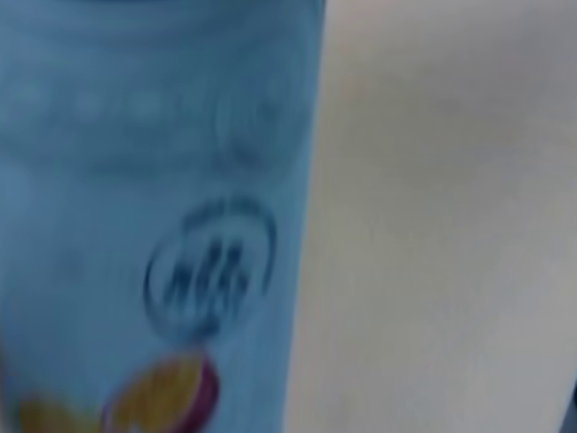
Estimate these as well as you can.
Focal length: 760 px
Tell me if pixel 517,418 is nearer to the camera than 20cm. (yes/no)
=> No.
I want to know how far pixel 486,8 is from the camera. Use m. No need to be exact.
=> 0.42m.
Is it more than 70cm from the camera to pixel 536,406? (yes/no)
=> No.
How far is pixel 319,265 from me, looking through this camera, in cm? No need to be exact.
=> 39cm.
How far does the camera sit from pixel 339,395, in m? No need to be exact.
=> 0.38m.
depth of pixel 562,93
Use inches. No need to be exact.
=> 16in.
